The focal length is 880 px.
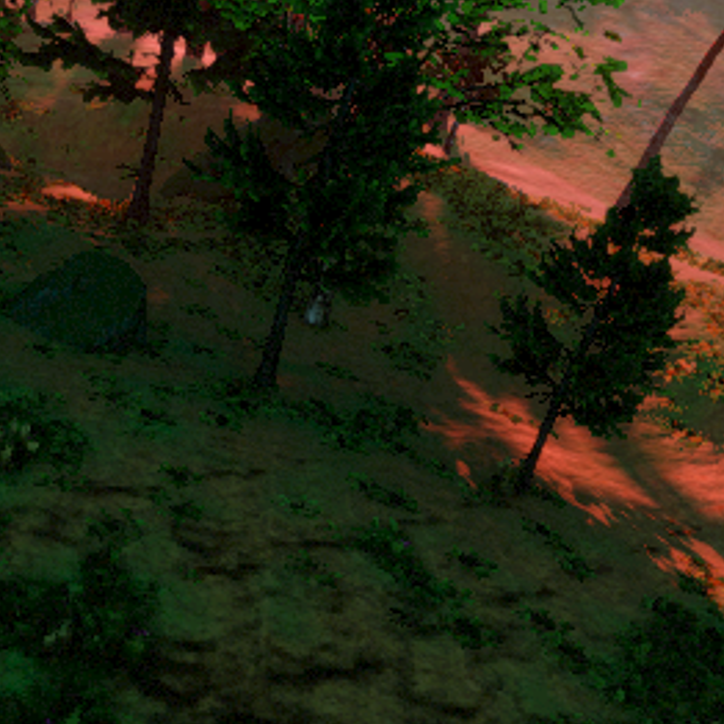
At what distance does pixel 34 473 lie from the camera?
462 inches

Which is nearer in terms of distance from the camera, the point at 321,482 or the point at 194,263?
the point at 321,482

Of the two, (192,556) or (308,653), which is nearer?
(308,653)

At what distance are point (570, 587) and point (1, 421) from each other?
9.07 metres

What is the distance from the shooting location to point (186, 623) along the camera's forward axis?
31.8 ft

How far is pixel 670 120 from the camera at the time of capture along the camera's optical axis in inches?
1591

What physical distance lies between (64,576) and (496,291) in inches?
753

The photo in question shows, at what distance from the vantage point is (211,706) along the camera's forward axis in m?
8.51

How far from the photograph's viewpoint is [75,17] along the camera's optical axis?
55822mm

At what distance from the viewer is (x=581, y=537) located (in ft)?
52.8

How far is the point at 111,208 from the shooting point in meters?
29.9

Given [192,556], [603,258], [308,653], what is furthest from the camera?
[603,258]

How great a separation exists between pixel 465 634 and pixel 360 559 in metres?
1.87

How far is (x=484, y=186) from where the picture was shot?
35.4 metres

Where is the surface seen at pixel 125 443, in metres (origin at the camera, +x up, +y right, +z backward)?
(-1.31, -3.79, -13.58)

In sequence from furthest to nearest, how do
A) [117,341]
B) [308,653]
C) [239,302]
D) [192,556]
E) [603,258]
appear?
[239,302]
[117,341]
[603,258]
[192,556]
[308,653]

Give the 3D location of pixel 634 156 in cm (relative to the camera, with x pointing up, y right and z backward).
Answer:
(1088, 1425, -5063)

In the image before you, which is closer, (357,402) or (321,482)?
(321,482)

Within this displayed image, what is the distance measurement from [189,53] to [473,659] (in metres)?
41.0

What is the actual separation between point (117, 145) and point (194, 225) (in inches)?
316

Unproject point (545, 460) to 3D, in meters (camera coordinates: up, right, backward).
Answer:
(-2.20, 3.87, -19.77)

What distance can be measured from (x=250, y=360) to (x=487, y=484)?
5954 mm

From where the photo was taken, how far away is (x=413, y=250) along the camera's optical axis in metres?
28.2
